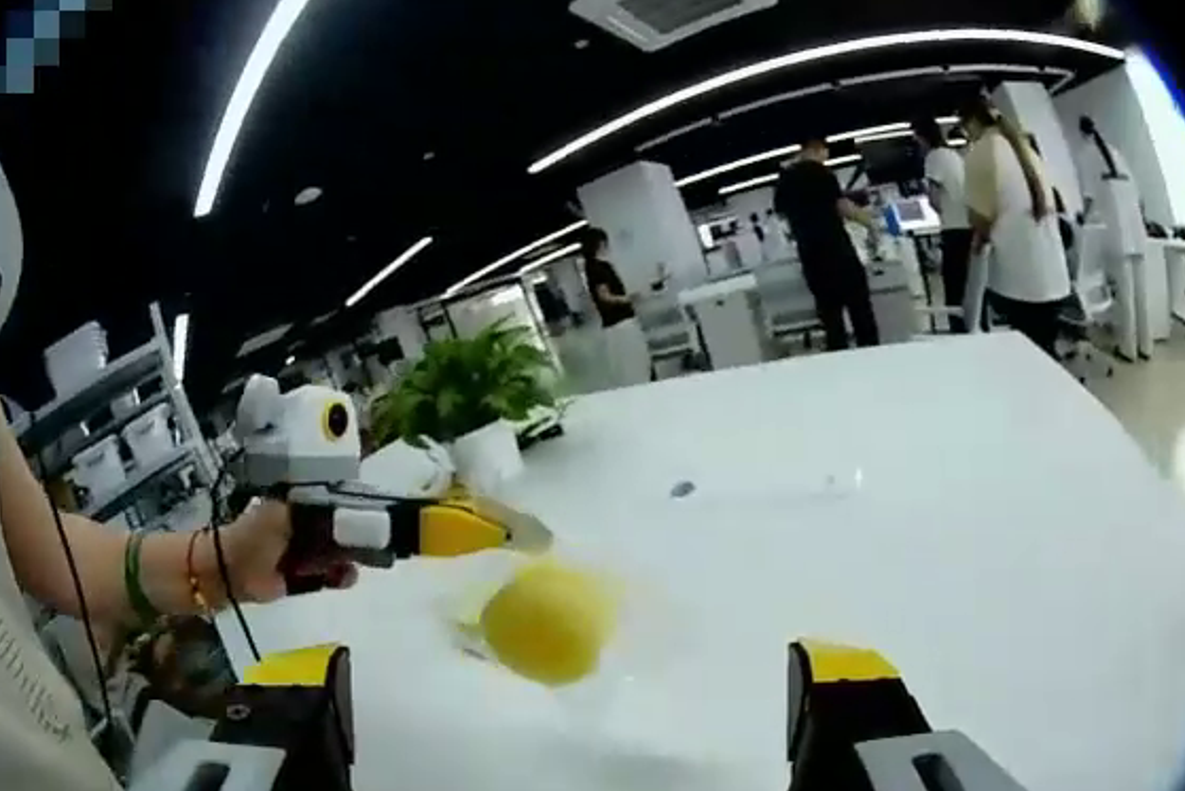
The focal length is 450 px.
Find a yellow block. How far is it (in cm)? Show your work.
Position in the image: (547, 622)
Edges: (497, 594), (604, 647)
Apparent size = sqrt((604 - 497)^2 + (647 - 594)^2) = 119 px
True size: about 6.6 cm
Distance from the camera = focal length * true size / apparent size = 450 * 6.6 / 119 = 25.0 cm
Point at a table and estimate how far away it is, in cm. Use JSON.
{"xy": [906, 529], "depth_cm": 35.1}
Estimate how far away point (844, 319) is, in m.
2.311
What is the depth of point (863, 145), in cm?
200.0
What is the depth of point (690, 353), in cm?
334.9
